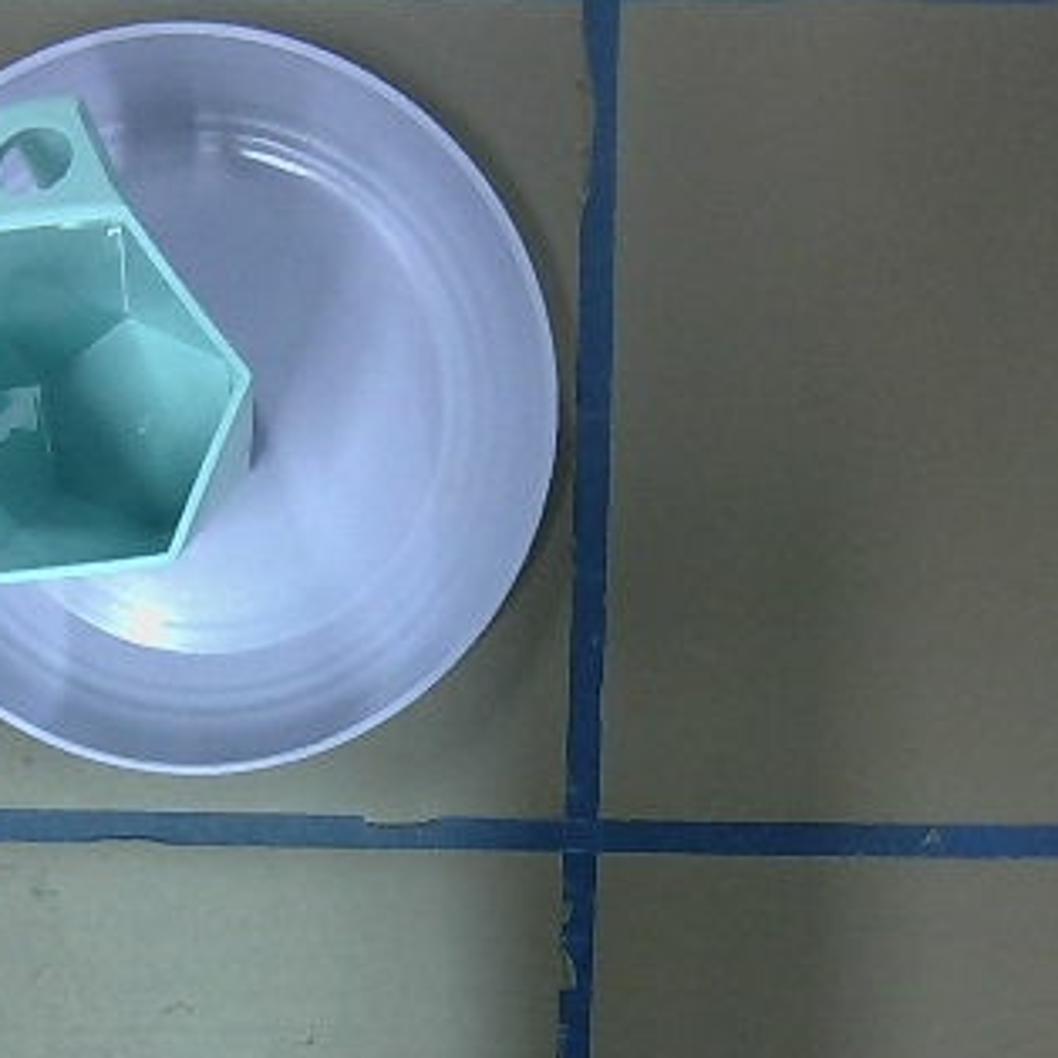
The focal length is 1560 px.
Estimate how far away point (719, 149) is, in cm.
43.6
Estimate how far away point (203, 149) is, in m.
0.436
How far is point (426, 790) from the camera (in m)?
0.462
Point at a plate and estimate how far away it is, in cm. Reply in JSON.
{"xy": [362, 264], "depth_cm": 44.0}
